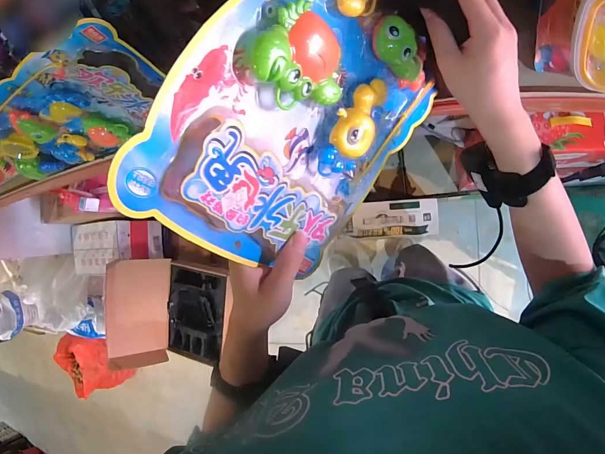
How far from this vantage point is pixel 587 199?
112.3 cm

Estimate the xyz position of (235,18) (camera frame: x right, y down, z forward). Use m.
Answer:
(-0.043, -0.133, 0.197)

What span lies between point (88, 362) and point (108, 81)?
1732mm

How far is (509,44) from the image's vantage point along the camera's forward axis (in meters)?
0.228

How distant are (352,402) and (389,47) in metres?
0.297

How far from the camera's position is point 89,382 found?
155.5 cm

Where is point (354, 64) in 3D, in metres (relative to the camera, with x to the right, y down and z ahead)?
(0.046, -0.146, 0.298)

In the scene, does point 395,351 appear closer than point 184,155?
No

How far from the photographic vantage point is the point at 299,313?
1.452 meters

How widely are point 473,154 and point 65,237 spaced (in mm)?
1382

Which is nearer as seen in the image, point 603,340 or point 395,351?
point 603,340

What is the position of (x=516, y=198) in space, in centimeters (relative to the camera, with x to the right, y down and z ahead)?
(20.2, -2.7, 29.5)

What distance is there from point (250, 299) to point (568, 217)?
317mm

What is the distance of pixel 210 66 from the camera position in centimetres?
20.1

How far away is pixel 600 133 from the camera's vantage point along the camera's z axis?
0.537 m

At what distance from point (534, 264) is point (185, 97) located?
13.91 inches

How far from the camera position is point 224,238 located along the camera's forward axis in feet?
0.897

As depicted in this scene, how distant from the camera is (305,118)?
28.7 cm

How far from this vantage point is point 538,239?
11.43 inches

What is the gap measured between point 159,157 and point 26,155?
47.8 centimetres
